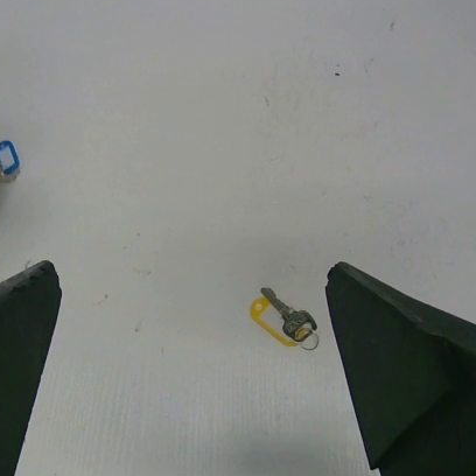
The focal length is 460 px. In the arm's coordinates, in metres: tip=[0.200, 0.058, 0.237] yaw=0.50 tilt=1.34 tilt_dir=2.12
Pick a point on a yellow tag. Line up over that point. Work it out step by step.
Yellow tag: pixel (259, 312)
Spot straight below the gripper: (258, 368)
Error right in the picture ≈ 0.003 m
Error up in the picture ≈ 0.044 m
Picture right, in the arm's axes = (cos(yaw), sin(yaw)) = (cos(0.50), sin(0.50)) = (0.878, 0.479)
Picture up, in the arm's axes = (-sin(yaw), cos(yaw)) = (-0.479, 0.878)
Move = error right × picture right + error up × picture up = 0.003 × (0.878, 0.479) + 0.044 × (-0.479, 0.878) = (-0.018, 0.040) m
Target = tip + move = (0.200, 0.058) + (-0.018, 0.040) = (0.182, 0.098) m
Distance to move = √((-0.018)² + 0.040²) = 0.044 m
Lined up before the move (within 0.02 m)? 0.044 ≥ 0.02, so no
